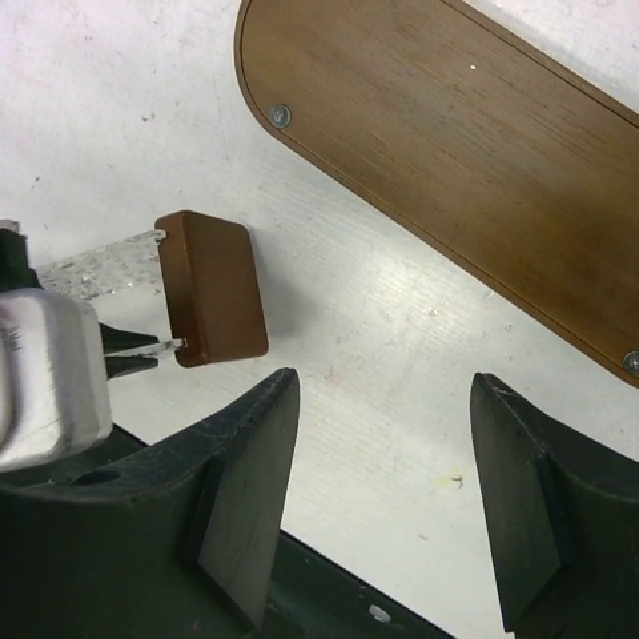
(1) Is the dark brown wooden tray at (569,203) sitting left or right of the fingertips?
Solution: I'd say right.
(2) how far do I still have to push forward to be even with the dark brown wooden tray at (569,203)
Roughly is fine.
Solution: 12 cm ahead.
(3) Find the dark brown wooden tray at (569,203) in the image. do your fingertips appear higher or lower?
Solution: The fingertips are lower in the image.
